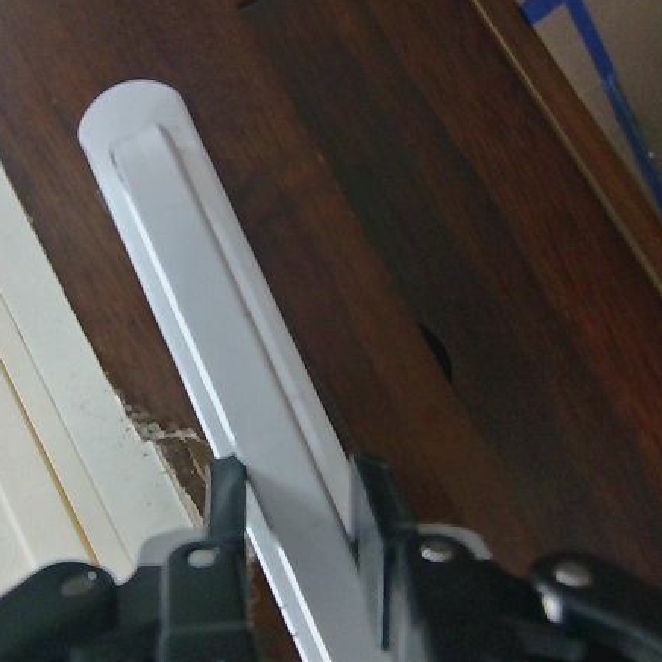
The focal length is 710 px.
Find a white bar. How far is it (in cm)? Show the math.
Location: (240, 365)
Edge pixels: (194, 402), (298, 358)
Size in the image = √((298 − 194)² + (402 − 358)²) = 113 px
Real size ≈ 2.5 cm
Depth = focal length × real size ÷ size in the image = 710 × 2.5 ÷ 113 = 15.7 cm
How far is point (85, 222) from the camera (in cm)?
18.6
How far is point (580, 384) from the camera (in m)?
0.256
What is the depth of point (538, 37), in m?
0.274
